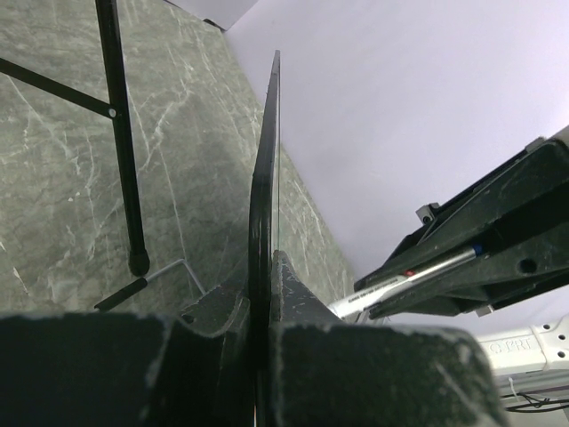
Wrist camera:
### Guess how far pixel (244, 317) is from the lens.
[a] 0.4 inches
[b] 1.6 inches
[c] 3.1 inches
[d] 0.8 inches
[c] 3.1 inches

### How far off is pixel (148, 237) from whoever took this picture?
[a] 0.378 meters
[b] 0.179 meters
[a] 0.378 meters

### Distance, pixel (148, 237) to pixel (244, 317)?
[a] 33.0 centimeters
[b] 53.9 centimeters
[a] 33.0 centimeters

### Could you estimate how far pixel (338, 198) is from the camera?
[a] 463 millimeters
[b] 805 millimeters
[b] 805 millimeters

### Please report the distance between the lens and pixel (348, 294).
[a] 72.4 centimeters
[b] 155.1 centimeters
[a] 72.4 centimeters

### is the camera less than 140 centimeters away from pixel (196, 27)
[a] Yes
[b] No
[a] Yes

